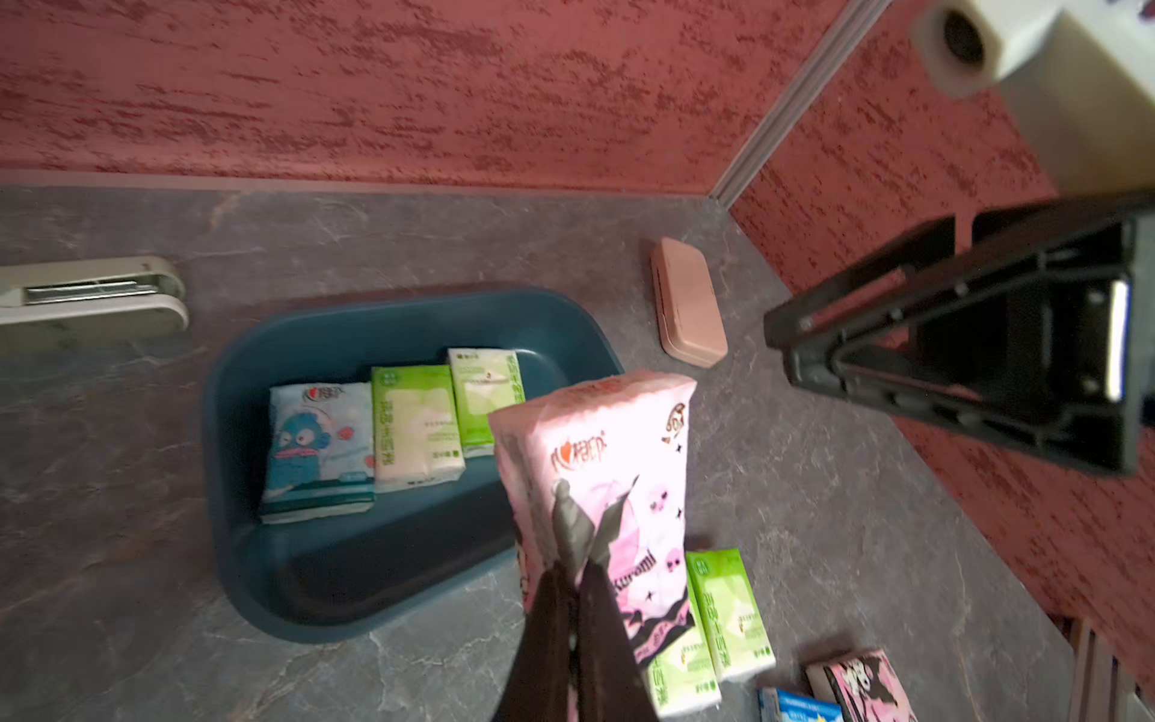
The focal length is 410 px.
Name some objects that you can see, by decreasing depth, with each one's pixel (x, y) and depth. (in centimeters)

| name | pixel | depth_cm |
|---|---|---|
| pink case | [692, 330] | 43.7 |
| green tissue pack | [486, 381] | 29.8 |
| green tissue pack | [735, 633] | 27.8 |
| green tissue pack | [417, 439] | 25.4 |
| green tissue pack | [681, 679] | 24.8 |
| dark blue tray | [330, 579] | 22.5 |
| blue tissue pack | [320, 462] | 22.4 |

